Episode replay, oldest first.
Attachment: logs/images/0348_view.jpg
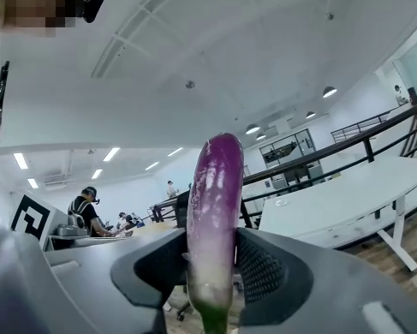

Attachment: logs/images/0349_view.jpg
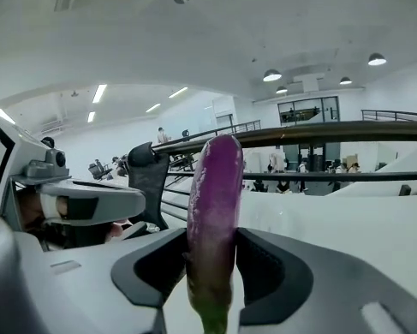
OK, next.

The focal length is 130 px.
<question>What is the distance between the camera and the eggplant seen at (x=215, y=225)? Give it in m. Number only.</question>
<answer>0.09</answer>
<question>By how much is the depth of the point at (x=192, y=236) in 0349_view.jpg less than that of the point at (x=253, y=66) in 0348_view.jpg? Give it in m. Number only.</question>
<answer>2.51</answer>
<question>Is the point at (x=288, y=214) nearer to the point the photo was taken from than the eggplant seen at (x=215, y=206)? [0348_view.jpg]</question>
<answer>no</answer>
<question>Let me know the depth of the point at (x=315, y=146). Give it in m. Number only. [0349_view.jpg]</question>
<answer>5.27</answer>
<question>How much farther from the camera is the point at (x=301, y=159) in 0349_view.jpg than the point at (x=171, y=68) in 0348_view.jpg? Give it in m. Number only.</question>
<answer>3.66</answer>
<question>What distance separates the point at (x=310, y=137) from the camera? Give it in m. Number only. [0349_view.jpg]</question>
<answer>0.41</answer>
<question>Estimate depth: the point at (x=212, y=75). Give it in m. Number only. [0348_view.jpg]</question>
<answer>2.55</answer>
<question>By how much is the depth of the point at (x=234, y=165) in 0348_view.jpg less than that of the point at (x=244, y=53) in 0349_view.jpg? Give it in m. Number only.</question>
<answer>2.44</answer>
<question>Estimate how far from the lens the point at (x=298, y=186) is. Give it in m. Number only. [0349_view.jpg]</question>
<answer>4.35</answer>
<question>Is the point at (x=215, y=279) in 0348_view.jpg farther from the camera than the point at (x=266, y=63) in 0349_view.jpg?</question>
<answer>no</answer>
